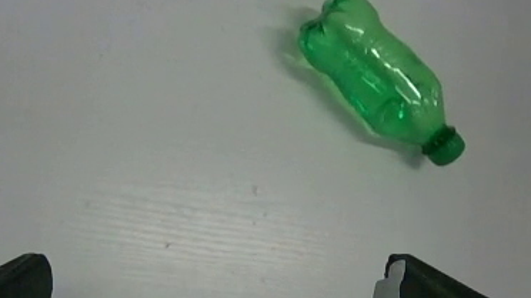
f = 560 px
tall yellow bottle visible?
no
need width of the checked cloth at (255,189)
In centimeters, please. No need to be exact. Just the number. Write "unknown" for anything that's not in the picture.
unknown
